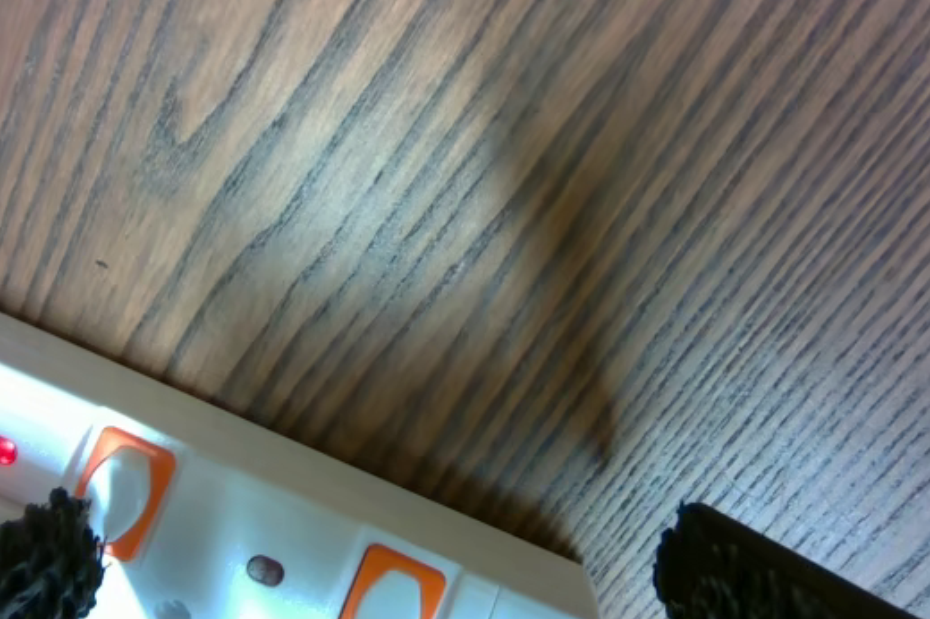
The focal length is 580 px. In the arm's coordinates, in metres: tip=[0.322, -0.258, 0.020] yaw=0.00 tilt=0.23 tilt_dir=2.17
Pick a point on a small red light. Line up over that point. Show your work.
Small red light: at (0, 453)
Where the gripper would land: (409, 452)
Error right in the image ~ -0.074 m
Error up in the image ~ 0.006 m
Image right, in the arm's axes = (cos(yaw), sin(yaw)) = (cos(0.00), sin(0.00)) = (1.000, 0.000)
Image up, in the arm's axes = (-sin(yaw), cos(yaw)) = (0.000, 1.000)
Move = error right * image right + error up * image up = -0.074 * (1.000, 0.000) + 0.006 * (0.000, 1.000) = (-0.074, 0.006) m
New position = tip + move = (0.322, -0.258) + (-0.074, 0.006) = (0.248, -0.252) m
Length of the move = sqrt((-0.074)**2 + 0.006**2) = 0.074 m
Lined up before moving (within 0.02 m)? 0.074 >= 0.02, so no
